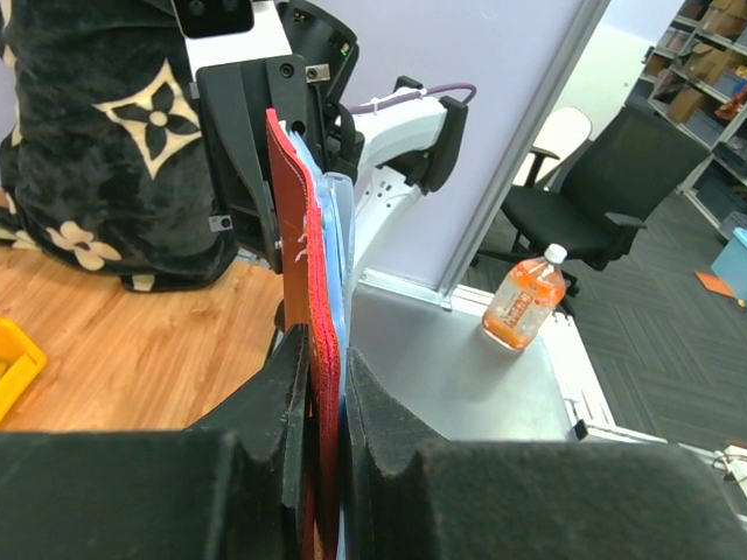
length estimate for the orange bottle (cm) = 20.4
camera-to-orange bottle distance (cm) = 85.9
the orange bottle width, estimated (cm) = 9.3
